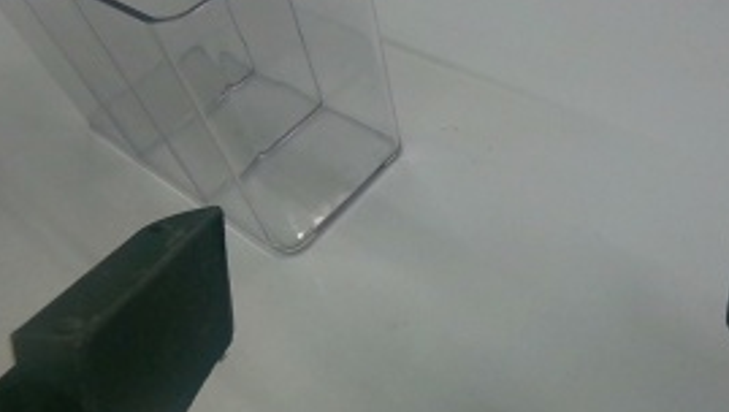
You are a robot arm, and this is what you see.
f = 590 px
> In three-dimensional space, how far apart are pixel (98, 23) and pixel (239, 17)?
~3.8cm
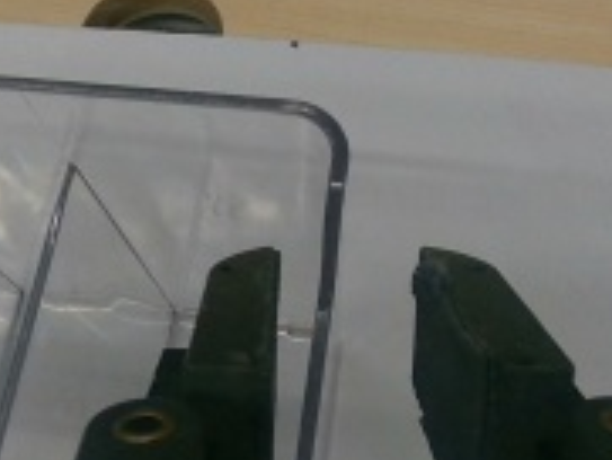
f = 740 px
> In three-dimensional space, how far apart are pixel (390, 350) and pixel (214, 8)?
~14.1cm
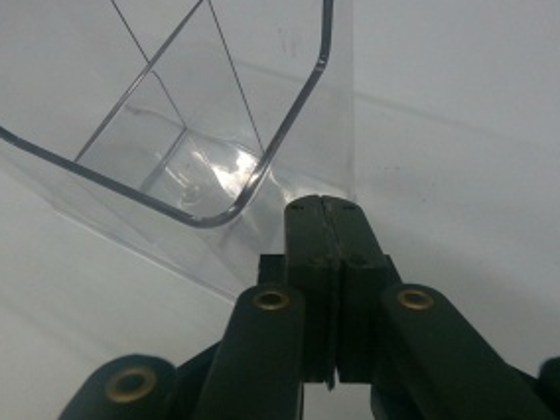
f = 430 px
> In three-dimensional space, how far apart are pixel (87, 148) and pixel (294, 330)?
~18.0cm
